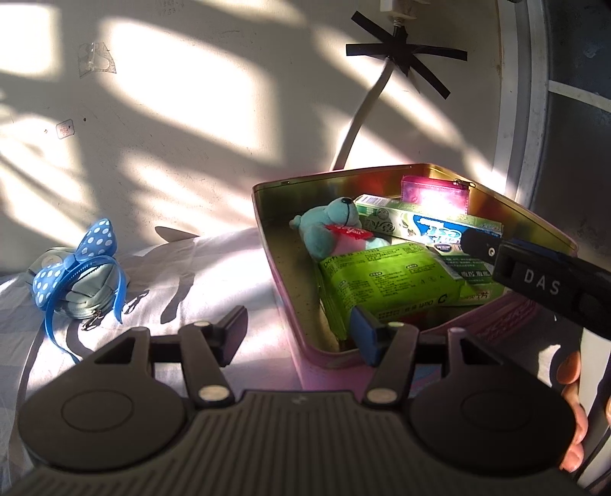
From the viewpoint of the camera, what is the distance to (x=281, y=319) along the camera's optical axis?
256mm

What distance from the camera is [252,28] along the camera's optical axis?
28.5 centimetres

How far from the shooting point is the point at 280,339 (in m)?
0.236

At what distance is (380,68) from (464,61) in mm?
182

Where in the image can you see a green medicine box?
(474,275)

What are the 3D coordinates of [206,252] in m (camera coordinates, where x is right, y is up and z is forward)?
(-0.124, -0.009, 0.375)

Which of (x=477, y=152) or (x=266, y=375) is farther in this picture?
(x=477, y=152)

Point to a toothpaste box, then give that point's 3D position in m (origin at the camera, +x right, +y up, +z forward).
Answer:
(428, 225), at (0.164, 0.025, 0.329)

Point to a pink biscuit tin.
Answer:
(290, 332)

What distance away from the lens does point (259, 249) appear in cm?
36.9

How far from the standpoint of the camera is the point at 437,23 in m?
0.313

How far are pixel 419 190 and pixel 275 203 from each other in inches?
8.09

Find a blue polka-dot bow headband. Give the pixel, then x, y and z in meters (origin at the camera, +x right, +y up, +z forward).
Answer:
[76, 252], at (-0.292, -0.009, 0.293)

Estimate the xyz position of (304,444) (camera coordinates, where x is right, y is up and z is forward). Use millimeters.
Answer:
(1, -39, 46)

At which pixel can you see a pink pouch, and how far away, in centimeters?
[435, 193], 34.3 centimeters

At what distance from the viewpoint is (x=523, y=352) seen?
179 mm

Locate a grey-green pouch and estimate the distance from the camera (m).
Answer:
(88,294), 0.263 m

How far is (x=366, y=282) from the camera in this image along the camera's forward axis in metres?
0.213

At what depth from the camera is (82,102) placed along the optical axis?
27.2 centimetres

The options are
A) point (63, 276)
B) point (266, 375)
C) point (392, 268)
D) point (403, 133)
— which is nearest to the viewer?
point (266, 375)

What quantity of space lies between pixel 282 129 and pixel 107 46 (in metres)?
0.284

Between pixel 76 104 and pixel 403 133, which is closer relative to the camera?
pixel 76 104

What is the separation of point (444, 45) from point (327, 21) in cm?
20.8
